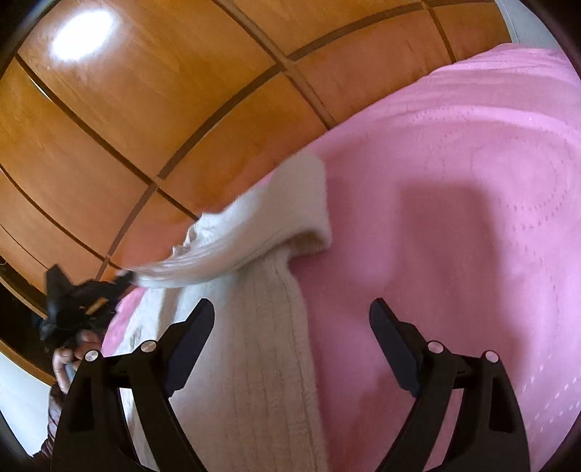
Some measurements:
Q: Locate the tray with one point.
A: No tray in view
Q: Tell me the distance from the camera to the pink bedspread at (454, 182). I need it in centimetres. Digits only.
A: 16.3
